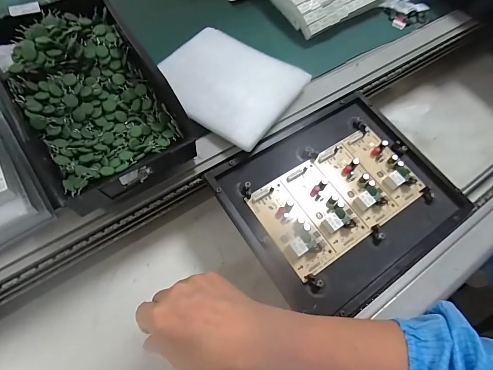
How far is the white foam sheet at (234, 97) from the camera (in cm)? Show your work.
Edges: (172, 52), (281, 115)
True span ≈ 18.1 cm
Apparent span = √((281 - 172)² + (115 - 52)²) = 126 px
Focal length ≈ 300 px
Distance = focal length · true span / apparent span = 300 · 18.1 / 126 = 43.1 cm
